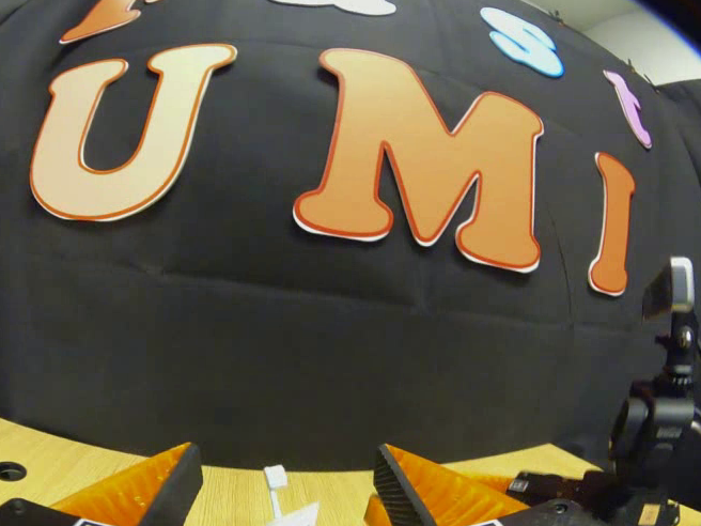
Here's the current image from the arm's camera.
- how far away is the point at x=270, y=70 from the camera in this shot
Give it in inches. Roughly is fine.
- Roughly 16 in
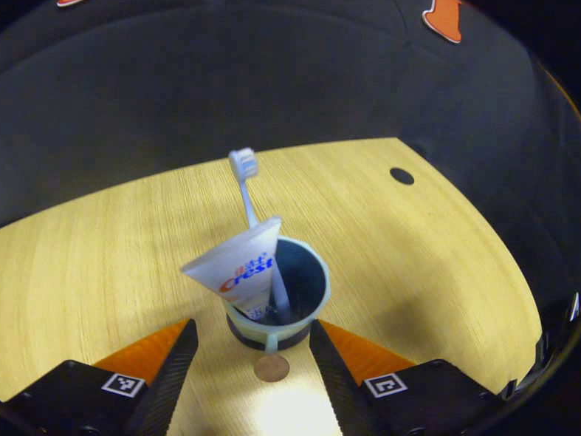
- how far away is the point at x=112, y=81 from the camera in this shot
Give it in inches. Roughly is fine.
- Roughly 8 in
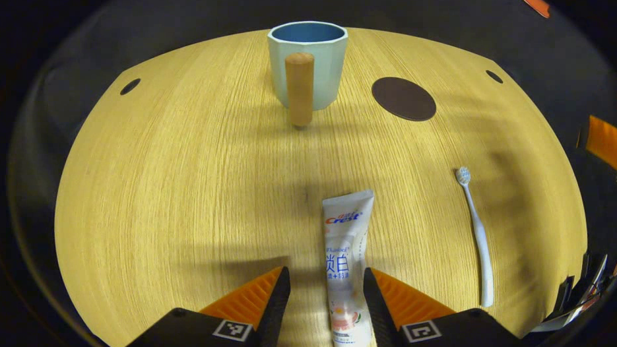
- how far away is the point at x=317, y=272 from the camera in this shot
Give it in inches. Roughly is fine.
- Roughly 7 in
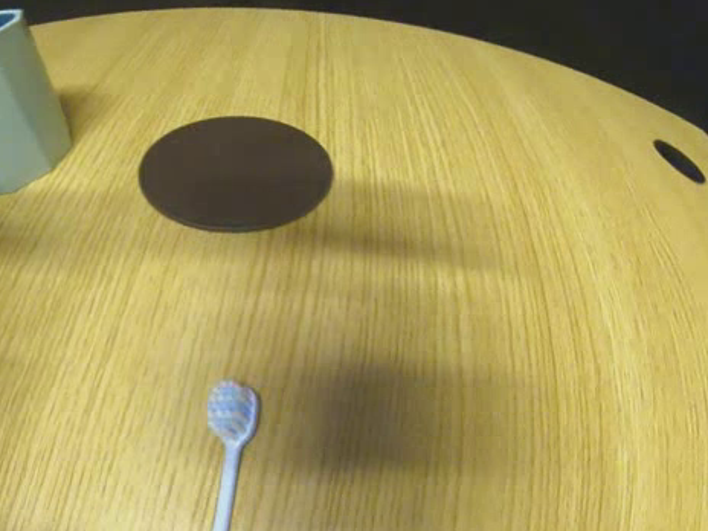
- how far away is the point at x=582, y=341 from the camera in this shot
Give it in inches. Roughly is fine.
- Roughly 9 in
